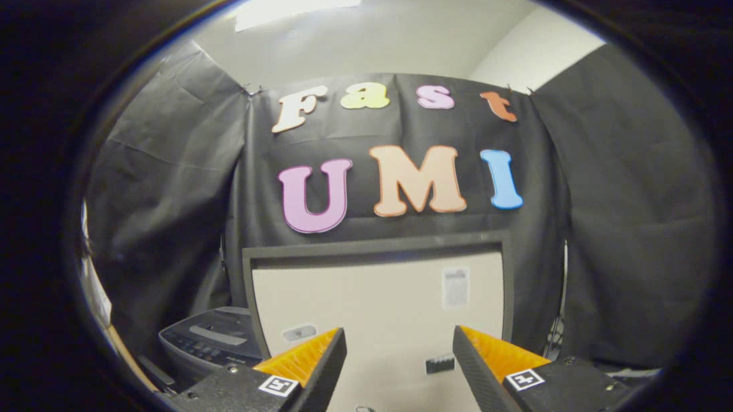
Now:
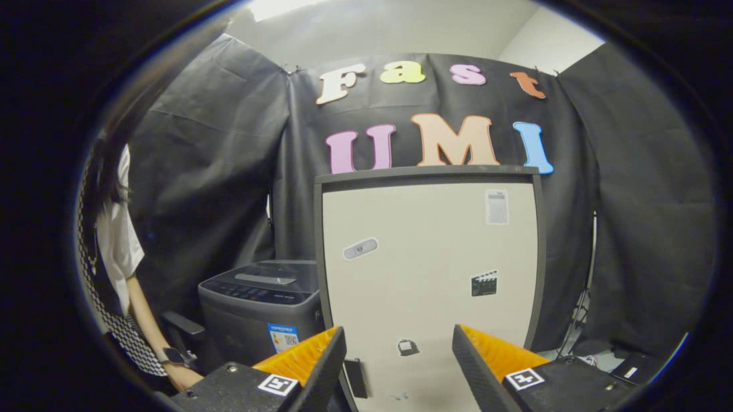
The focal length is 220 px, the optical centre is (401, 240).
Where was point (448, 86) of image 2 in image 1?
[413, 111]
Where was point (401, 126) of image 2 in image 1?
[358, 160]
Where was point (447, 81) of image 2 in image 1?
[413, 105]
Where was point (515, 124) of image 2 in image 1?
[483, 153]
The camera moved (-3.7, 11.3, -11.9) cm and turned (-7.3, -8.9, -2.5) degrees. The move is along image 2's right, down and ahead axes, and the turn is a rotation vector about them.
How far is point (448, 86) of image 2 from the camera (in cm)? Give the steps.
Match in image 1: (413, 111)
Lens distortion: too large to triangulate
Depth ≈ 73.8 cm
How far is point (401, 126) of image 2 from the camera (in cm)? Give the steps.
Match in image 1: (358, 160)
Lens distortion: too large to triangulate
Depth ≈ 76.8 cm
